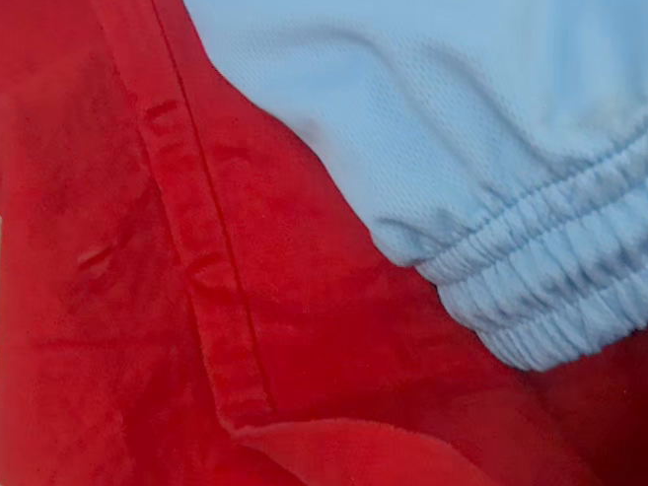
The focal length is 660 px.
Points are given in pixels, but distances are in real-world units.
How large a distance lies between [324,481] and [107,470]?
86 millimetres

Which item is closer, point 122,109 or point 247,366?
point 247,366

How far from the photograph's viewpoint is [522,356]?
0.594 ft

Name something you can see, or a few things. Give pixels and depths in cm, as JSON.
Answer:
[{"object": "bright red cloth", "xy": [444, 462], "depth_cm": 12.9}]

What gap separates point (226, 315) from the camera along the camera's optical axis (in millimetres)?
219

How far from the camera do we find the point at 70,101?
0.22 metres

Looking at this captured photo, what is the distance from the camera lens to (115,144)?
0.23 m

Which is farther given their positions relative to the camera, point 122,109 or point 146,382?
point 122,109

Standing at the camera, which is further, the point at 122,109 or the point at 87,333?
the point at 122,109

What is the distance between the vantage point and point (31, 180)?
21.0cm

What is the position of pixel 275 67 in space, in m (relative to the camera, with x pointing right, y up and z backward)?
(-0.012, 0.046, -0.193)

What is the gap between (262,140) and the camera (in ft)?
0.76

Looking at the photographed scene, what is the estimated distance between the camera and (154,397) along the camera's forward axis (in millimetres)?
209

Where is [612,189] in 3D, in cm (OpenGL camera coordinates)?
(7.0, 1.2, -15.3)

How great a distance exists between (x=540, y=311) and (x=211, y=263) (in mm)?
109

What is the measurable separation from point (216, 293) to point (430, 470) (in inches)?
4.43

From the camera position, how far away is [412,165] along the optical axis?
0.17 meters

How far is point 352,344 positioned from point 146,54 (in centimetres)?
11.3
